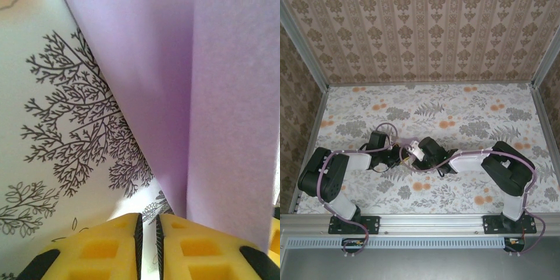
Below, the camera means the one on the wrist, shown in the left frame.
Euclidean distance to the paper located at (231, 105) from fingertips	2.3 inches.
